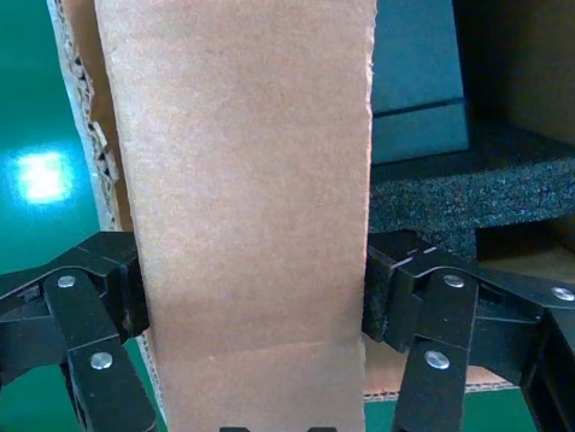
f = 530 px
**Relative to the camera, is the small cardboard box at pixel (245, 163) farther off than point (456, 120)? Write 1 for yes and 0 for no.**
0

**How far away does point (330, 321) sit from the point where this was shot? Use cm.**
13.9

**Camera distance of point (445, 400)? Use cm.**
8.9

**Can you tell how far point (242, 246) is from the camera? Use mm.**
126

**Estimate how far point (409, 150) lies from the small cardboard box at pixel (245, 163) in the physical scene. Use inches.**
14.4

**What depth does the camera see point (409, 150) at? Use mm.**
463

